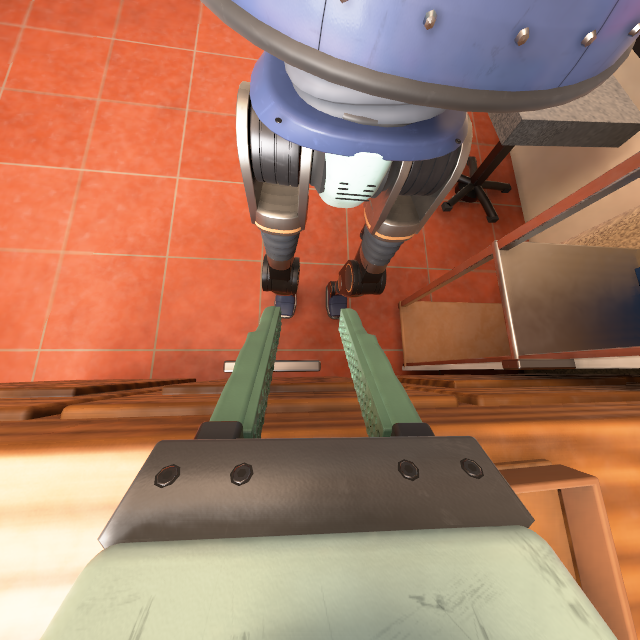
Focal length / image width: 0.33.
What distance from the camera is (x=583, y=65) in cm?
16.0

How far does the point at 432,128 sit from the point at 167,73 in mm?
1897

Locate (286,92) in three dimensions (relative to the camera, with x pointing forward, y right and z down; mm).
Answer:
(291, -41, -278)

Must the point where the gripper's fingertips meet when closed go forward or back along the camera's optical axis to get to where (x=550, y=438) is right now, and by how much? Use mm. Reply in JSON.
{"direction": "forward", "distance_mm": 62}

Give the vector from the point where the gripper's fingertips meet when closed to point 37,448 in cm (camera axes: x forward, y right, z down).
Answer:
(1.3, -20.8, 9.9)

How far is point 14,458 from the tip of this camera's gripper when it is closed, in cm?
24.3

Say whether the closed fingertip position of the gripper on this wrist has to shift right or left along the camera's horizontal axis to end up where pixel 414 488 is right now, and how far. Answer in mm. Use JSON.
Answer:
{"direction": "right", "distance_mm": 27}

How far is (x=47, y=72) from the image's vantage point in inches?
50.55

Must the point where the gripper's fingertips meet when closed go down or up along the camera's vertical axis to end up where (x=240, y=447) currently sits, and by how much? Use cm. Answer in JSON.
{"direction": "down", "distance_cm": 3.1}

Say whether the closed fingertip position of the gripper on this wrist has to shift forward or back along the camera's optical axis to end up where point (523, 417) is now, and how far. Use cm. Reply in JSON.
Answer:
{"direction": "forward", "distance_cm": 8.7}

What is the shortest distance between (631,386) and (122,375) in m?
1.566

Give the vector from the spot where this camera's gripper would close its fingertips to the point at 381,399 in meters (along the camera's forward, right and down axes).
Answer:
(-0.080, 0.029, 0.031)

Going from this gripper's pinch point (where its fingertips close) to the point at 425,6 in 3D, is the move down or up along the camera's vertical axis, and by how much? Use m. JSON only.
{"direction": "up", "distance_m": 0.165}

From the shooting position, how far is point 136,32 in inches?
55.61

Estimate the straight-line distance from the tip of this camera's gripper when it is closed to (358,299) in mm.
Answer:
1086

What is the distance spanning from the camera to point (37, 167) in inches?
45.96

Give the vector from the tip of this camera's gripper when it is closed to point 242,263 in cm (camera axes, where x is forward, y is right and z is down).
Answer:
(102.5, -38.2, -28.2)

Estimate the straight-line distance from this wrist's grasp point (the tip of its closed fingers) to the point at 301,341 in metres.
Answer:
0.988

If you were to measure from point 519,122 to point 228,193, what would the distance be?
126.6cm

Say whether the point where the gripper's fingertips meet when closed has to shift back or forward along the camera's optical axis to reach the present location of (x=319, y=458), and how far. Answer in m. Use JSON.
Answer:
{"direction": "back", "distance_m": 0.113}
